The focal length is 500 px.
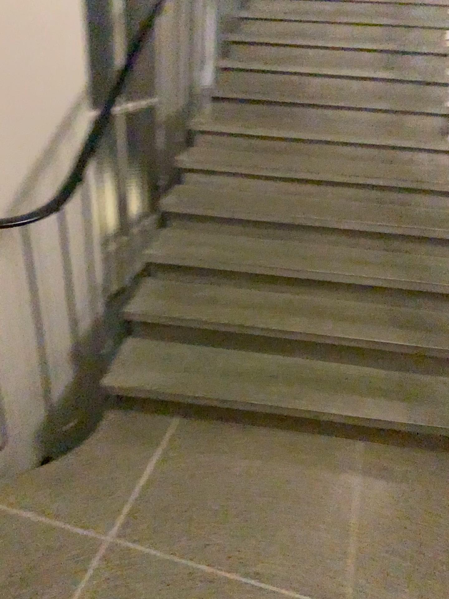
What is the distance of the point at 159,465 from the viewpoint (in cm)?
181

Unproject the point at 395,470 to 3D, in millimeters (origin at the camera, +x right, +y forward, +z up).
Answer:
(641, 1859, -662)

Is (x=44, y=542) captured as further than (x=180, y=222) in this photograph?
No

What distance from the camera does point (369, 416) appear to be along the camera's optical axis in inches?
76.1

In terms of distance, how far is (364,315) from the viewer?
228 centimetres

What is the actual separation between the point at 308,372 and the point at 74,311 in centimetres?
121

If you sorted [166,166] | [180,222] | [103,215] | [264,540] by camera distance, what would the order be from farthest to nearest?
[166,166] → [180,222] → [103,215] → [264,540]

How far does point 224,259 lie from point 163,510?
1.22 m

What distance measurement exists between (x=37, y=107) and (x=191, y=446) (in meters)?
1.45

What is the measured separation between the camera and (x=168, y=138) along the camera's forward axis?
3.70 metres

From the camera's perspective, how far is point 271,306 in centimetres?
229

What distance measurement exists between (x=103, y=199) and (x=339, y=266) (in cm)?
114

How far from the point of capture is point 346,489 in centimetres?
176

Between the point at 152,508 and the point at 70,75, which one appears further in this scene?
the point at 70,75

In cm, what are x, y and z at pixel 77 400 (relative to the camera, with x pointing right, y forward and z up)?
(-80, 272, -59)

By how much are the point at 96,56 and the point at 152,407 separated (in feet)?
5.94

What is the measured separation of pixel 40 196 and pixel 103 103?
0.80 meters

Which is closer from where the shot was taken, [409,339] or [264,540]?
[264,540]

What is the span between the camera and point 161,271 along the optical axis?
2469mm

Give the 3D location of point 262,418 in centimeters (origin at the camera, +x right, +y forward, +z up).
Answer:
(16, 203, -51)

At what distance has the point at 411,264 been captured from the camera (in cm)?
240

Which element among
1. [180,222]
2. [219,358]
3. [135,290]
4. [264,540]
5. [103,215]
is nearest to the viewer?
[264,540]

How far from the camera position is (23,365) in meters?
2.14
